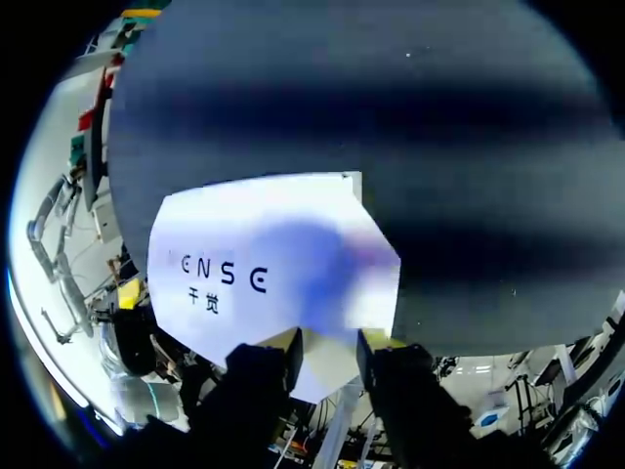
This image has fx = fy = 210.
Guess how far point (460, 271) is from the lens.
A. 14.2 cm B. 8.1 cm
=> A
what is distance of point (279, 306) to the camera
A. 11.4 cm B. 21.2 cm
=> A
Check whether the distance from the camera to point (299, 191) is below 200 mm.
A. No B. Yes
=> B
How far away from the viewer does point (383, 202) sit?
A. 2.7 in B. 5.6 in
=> B
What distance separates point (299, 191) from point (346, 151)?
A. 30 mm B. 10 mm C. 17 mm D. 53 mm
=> D
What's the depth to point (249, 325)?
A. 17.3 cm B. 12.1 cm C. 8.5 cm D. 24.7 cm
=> B
